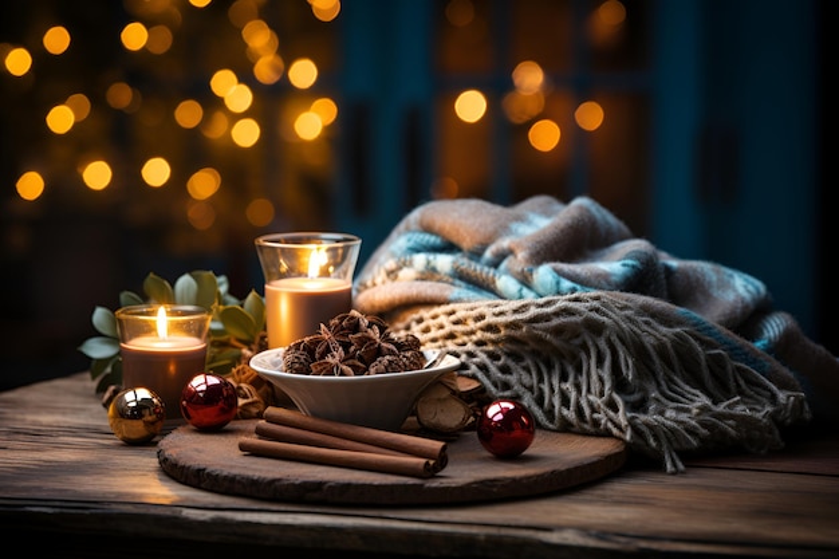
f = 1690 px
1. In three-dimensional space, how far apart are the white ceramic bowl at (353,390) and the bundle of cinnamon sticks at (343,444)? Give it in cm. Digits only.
4.1
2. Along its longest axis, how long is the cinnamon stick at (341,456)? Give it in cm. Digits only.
12.8
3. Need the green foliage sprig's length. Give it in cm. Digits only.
15.3
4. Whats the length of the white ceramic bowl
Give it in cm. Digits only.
13.7
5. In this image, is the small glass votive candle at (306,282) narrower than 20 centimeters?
yes
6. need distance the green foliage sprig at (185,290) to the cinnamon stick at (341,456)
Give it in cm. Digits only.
33.1
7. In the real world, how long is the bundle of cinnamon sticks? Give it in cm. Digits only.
13.4
